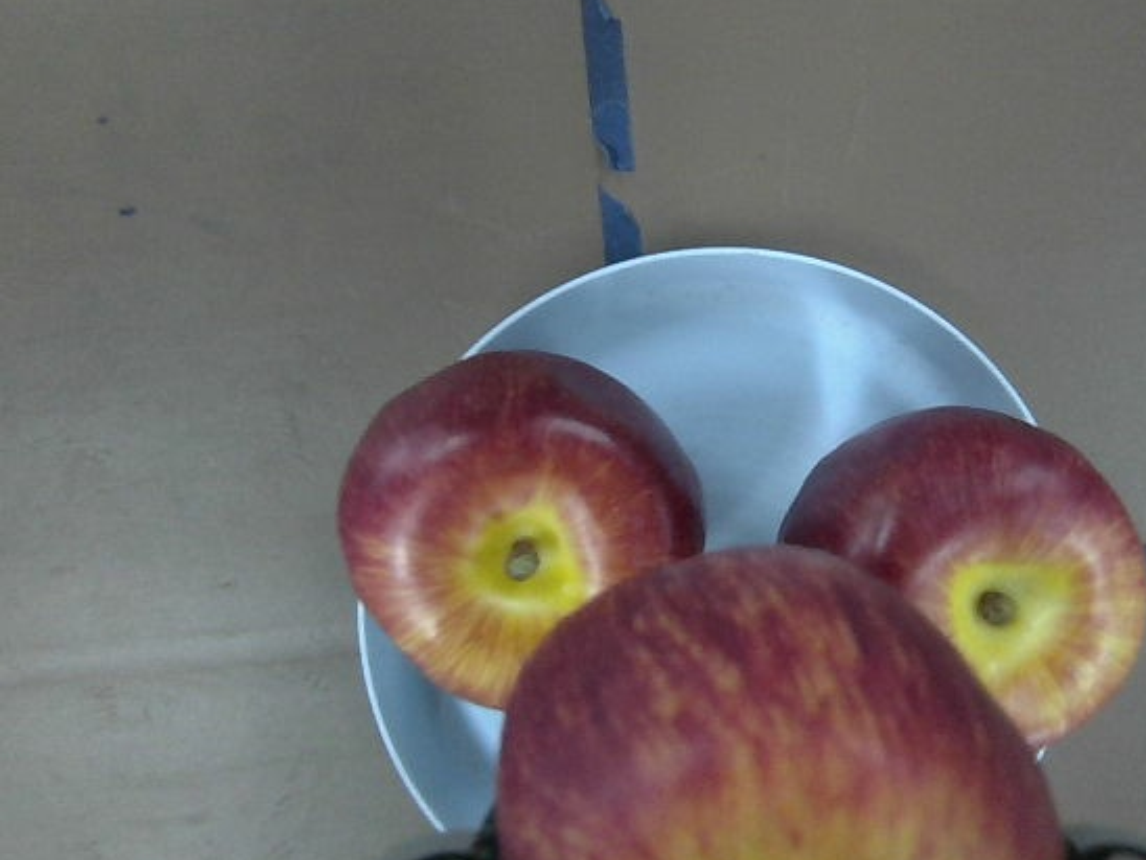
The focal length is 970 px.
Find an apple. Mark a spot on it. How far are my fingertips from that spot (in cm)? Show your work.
Where the fingertips would meet: at (744, 768), depth ≈ 16.0 cm
Apple: at (513, 486), depth ≈ 19.1 cm
Forward = object depth − fingertip depth = 19.1 − 16.0 = 3.1 cm
Right of the fingertips ≈ -4.3 cm
Down from the fingertips ≈ -4.4 cm
Total distance = √(forward² + right² + down²) = √(3.1² + (-4.3)² + (-4.4)²) = 6.9 cm
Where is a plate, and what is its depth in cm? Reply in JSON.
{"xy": [768, 354], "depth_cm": 25.7}
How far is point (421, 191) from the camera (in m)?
0.26
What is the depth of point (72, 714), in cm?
26.9
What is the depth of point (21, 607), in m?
0.27
